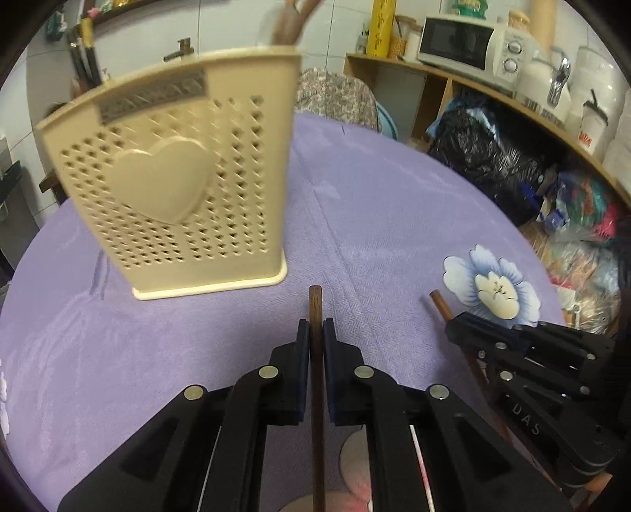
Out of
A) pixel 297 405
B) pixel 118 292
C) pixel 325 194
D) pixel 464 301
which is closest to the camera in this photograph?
pixel 297 405

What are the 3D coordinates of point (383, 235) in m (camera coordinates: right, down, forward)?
(0.064, -0.028, 0.226)

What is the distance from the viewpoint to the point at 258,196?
0.120m

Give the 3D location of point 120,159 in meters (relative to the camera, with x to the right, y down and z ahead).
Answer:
(-0.090, -0.048, 0.076)

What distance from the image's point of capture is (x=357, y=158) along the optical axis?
0.330 meters

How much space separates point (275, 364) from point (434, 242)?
0.677 feet

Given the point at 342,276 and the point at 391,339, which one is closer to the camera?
the point at 391,339

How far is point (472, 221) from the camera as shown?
26.2 centimetres

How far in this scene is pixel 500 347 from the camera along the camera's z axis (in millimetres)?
102

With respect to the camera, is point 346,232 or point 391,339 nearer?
point 391,339

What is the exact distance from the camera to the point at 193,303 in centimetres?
16.1

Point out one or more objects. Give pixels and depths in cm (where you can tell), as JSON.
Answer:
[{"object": "white microwave", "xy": [462, 43]}, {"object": "lilac cloth", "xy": [375, 221], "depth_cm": 23.9}, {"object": "dark wooden chopstick", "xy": [316, 303], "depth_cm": 13.1}]

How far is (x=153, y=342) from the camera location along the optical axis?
0.444ft

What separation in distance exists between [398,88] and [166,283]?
121.6 centimetres

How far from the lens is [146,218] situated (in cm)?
10.7

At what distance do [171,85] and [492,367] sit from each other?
202mm

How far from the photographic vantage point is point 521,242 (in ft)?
0.840

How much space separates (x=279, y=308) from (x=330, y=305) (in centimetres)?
3.7
